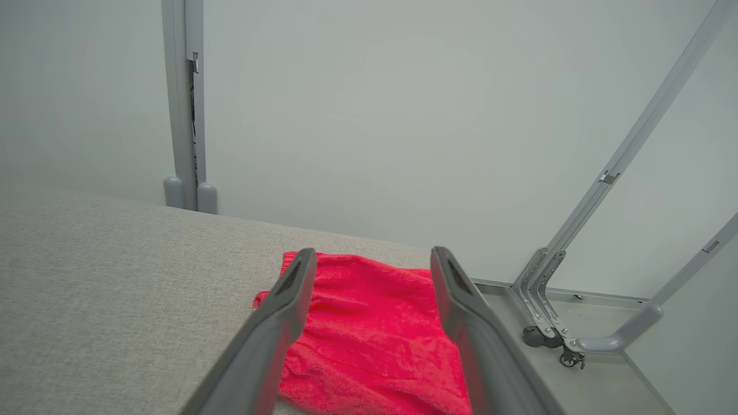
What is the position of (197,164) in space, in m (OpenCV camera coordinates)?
(-0.380, -0.146, 0.627)

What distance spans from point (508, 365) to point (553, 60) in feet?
2.423

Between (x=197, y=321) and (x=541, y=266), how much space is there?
0.932m

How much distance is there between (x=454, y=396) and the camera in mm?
207

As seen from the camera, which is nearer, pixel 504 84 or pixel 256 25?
pixel 256 25

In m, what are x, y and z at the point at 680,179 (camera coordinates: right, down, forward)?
(0.889, -0.146, 0.777)

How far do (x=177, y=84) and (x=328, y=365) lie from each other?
0.615 m

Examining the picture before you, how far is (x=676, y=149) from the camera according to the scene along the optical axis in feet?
2.379

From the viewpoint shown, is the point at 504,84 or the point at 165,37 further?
the point at 504,84

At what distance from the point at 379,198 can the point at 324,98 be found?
0.259m

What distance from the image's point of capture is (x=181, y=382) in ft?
0.613

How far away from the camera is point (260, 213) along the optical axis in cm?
70.5

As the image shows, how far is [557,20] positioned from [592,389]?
0.891m

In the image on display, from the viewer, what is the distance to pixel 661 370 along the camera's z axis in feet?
2.250

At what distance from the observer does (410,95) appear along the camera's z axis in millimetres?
594

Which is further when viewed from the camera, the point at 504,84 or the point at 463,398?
the point at 504,84

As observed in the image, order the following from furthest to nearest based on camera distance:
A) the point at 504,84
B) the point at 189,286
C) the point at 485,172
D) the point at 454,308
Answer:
the point at 485,172
the point at 504,84
the point at 189,286
the point at 454,308

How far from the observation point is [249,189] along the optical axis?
0.668m

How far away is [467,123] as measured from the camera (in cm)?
63.7

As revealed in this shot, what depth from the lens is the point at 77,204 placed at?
1.033 feet

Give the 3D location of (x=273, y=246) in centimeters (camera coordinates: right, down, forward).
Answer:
(-11.4, 1.9, 33.6)

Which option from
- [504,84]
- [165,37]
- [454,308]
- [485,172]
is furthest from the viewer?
[485,172]

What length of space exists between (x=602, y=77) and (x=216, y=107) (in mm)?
828
